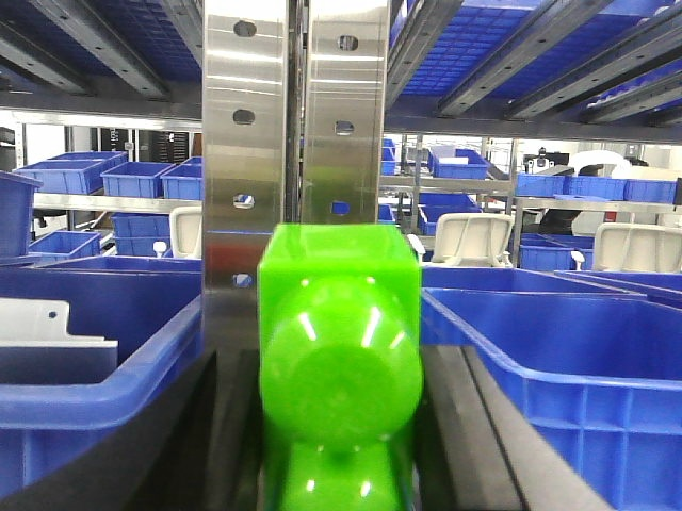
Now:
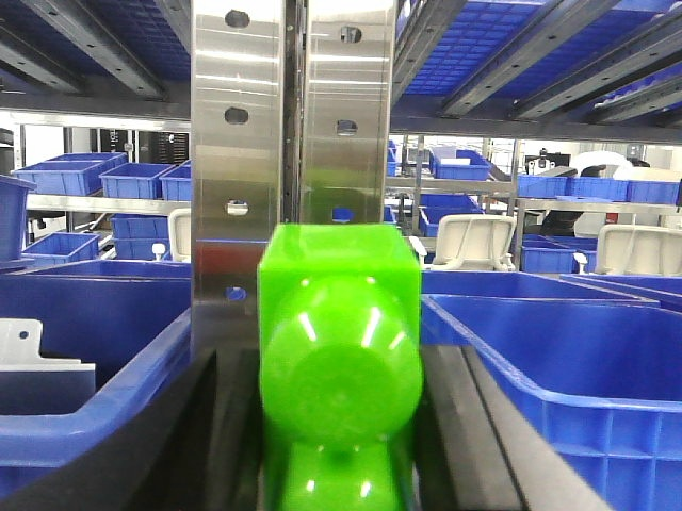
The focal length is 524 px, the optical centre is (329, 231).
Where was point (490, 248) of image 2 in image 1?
[488, 246]
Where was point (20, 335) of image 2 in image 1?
[49, 315]
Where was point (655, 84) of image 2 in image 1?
[646, 85]
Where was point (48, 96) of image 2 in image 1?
[55, 96]
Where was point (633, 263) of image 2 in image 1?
[629, 261]
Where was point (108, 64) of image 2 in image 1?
[114, 65]
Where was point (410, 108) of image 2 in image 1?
[408, 108]
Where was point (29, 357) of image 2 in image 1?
[57, 334]
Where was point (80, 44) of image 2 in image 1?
[88, 46]
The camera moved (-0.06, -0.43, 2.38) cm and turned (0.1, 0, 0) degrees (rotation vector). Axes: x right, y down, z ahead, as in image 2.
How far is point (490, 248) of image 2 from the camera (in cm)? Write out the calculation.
In image 1: (488, 246)
Lens distortion: small
With the camera's turn undone = (488, 246) rotated by (-0.1, 0, 0) degrees = (488, 247)
Parallax in x = 488 - 490 = -2 px, too small to triangulate
Estimated depth ≈ 261.9 cm
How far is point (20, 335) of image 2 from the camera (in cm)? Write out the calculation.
In image 1: (49, 315)
Lens distortion: small
With the camera's turn undone = (49, 315) rotated by (-0.1, 0, 0) degrees = (49, 316)
Parallax in x = 49 - 20 = 29 px
Pixels from centre = 49 - 329 = -280 px
Depth = (focal length × move right - pixels from centre × move ahead) / parallax = (524 × (-0.06) - (-280) × 2.38) / 29 = (-31.44 - (-666.4)) / 29 = 634.96 / 29 = 21.9 cm
